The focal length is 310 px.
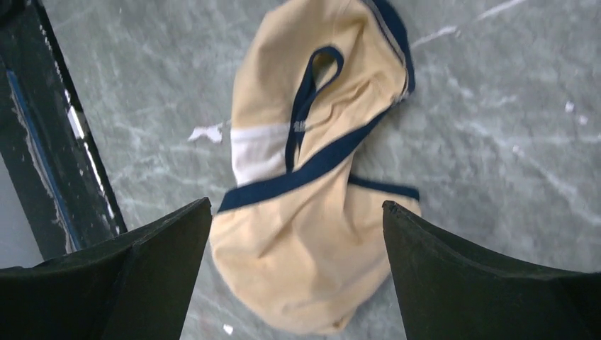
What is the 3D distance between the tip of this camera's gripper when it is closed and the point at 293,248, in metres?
0.057

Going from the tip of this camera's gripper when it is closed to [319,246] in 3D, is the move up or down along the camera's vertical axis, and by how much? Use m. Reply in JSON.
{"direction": "down", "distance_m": 0.031}

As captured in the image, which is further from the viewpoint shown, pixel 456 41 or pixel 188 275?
pixel 456 41

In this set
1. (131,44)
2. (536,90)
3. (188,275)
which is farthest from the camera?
(131,44)

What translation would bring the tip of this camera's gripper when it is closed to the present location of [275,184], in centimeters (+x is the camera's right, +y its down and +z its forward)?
(-1.4, -0.8, 5.1)

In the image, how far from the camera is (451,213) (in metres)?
0.207

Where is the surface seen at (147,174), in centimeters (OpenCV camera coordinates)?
(-14.4, 0.6, 27.9)

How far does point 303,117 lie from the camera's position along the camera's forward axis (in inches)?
8.60

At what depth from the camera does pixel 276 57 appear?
198mm

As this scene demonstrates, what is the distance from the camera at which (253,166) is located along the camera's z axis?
0.715 feet

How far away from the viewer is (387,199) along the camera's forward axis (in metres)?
0.214

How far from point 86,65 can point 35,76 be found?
2.66 inches

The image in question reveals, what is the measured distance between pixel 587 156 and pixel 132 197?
1.148 feet

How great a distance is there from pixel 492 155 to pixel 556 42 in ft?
0.236

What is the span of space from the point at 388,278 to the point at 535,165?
0.401 ft

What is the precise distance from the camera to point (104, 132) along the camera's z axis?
287 mm

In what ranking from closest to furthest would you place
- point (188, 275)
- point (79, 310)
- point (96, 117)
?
point (79, 310)
point (188, 275)
point (96, 117)

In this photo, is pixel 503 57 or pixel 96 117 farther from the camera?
pixel 96 117

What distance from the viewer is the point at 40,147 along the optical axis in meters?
0.310

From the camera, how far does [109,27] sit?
0.880 feet

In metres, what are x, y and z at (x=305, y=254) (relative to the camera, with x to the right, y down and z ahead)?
(-0.001, 0.054, 0.194)

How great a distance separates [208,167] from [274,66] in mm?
107

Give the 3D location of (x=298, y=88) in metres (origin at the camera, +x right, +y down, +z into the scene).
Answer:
(-0.006, -0.057, 0.219)

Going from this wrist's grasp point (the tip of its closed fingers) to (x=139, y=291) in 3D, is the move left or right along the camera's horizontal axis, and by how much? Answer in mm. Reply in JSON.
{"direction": "left", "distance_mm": 42}

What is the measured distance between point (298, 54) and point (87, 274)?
17.7 cm

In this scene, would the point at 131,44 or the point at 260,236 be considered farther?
the point at 131,44

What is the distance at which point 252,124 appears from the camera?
209 mm
